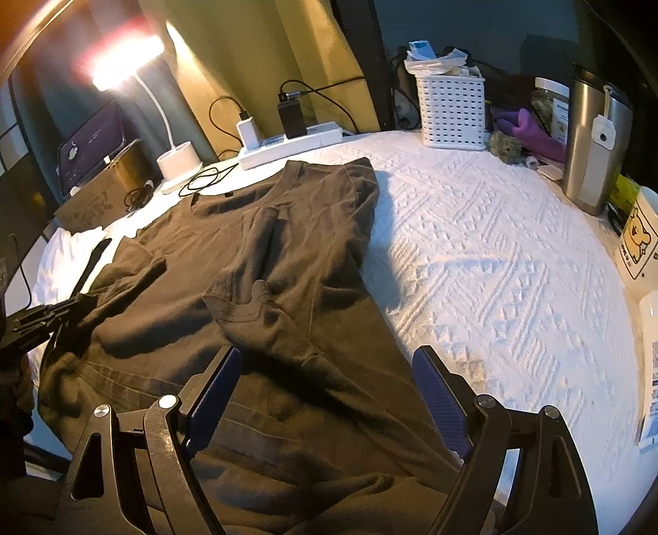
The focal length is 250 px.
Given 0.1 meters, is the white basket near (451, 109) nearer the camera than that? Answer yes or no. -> no
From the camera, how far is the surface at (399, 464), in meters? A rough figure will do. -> 0.10 meters
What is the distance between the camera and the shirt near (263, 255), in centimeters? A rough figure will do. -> 21 centimeters
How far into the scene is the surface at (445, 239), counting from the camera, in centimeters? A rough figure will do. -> 20 centimeters
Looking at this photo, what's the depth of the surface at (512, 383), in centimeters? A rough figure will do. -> 11 centimeters
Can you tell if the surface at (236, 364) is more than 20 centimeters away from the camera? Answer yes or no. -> no
